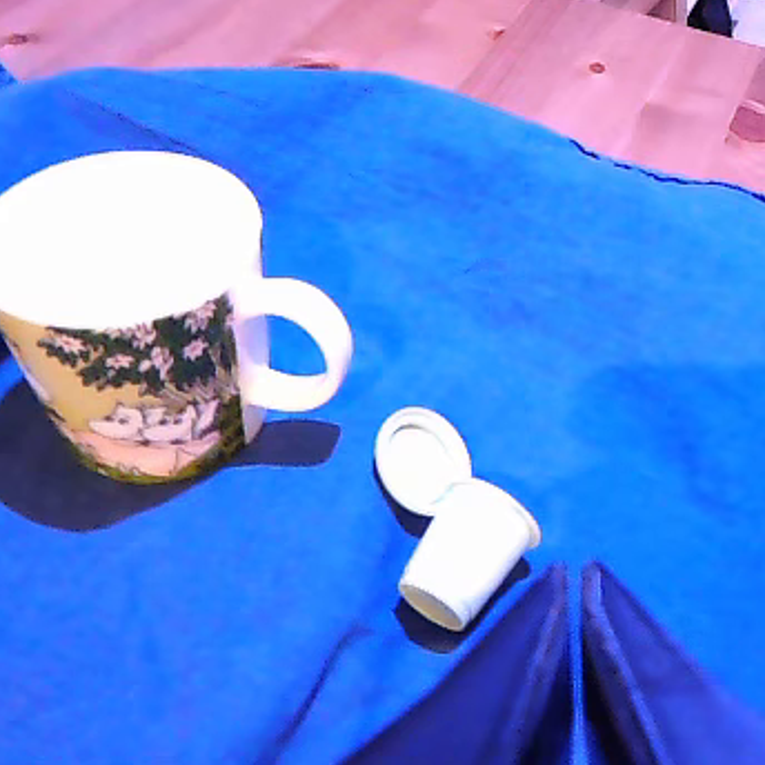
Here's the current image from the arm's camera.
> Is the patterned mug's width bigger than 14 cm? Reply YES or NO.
NO
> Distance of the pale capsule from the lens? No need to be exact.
Maybe 30 cm.
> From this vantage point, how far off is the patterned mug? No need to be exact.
Estimated at 28 cm.
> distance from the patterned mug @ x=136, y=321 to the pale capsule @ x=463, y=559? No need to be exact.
They're about 12 cm apart.
